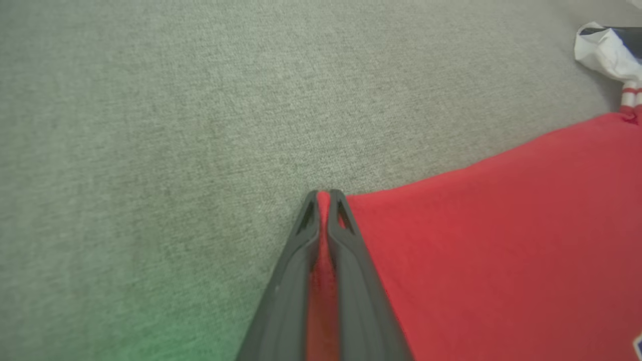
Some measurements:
### Please report the distance between the lens and pixel (108, 318).
2.8 in

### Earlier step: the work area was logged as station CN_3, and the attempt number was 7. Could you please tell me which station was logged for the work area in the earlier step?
The work area was logged as station CN_3.

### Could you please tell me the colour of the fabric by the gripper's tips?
Red

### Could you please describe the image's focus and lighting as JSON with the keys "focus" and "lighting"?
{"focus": "somewhat soft", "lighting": "fairly even, without harsh shadows"}

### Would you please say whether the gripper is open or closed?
The gripper looks closed, or nearly so, with a bit of fabric at its tips.

